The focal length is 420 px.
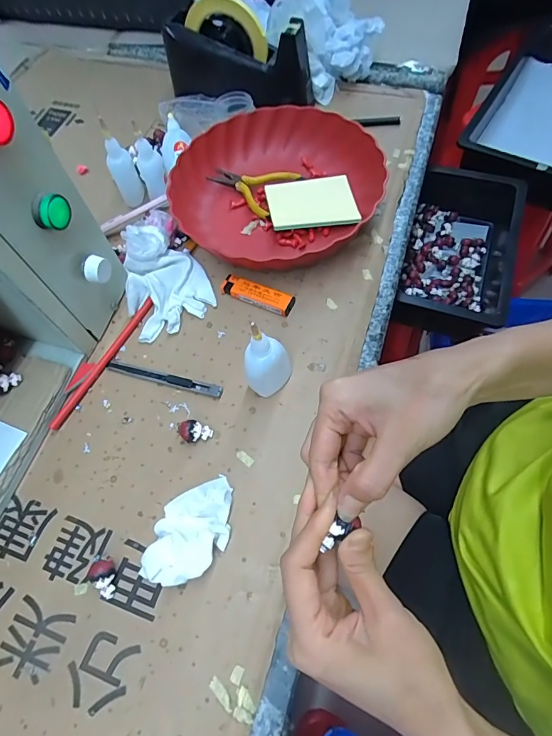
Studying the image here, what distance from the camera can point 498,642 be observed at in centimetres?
35.7

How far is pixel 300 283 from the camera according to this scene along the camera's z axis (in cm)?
46.8

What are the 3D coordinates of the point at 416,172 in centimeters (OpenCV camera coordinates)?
(18.3, -25.5, 55.0)

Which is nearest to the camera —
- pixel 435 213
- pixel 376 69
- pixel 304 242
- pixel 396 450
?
pixel 396 450

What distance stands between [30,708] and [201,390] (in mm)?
276

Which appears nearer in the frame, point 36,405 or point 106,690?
point 106,690

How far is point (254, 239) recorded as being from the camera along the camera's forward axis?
1.647 feet

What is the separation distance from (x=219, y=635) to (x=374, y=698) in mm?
158

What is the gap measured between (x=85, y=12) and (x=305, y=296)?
0.759 metres

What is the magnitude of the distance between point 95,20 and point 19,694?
1.013 metres

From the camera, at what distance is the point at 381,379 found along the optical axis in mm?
242

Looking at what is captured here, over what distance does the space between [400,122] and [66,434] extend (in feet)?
1.880

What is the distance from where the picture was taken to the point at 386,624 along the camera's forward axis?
210 mm

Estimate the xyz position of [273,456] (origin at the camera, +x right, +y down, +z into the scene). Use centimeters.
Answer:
(-0.3, 8.1, 38.3)

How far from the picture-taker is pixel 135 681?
1.035 ft

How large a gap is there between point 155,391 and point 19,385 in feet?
0.446

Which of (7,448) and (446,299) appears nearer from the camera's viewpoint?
(7,448)

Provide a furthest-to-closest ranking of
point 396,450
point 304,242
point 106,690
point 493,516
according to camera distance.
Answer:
point 304,242
point 493,516
point 106,690
point 396,450

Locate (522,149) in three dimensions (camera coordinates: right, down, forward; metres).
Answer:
(0.629, -0.559, 1.076)

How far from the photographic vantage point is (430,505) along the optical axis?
500 millimetres

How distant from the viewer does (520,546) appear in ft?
1.151

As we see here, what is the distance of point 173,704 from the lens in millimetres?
307
